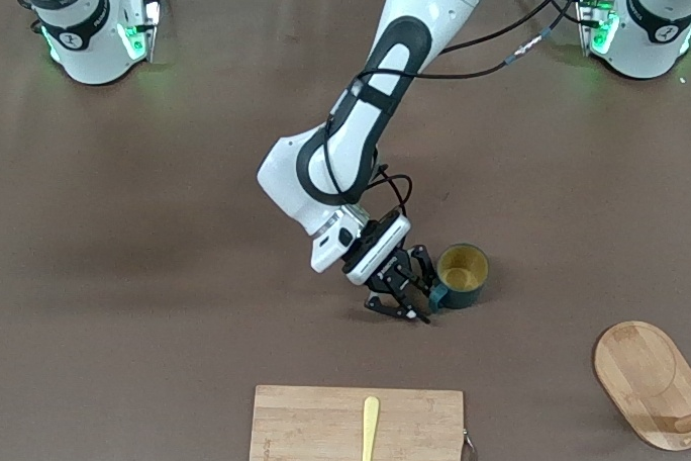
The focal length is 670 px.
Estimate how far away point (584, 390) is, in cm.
106.7
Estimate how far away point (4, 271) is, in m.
1.157
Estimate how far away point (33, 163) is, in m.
1.234
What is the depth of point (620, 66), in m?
1.268
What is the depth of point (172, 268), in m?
1.157
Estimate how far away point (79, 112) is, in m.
1.273
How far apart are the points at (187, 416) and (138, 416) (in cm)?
7.7
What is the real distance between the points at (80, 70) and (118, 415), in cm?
65.7
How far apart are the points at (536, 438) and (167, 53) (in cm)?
99.9
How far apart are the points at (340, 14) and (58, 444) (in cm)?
94.7
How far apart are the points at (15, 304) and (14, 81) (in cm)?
45.8
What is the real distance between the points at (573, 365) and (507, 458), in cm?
18.8
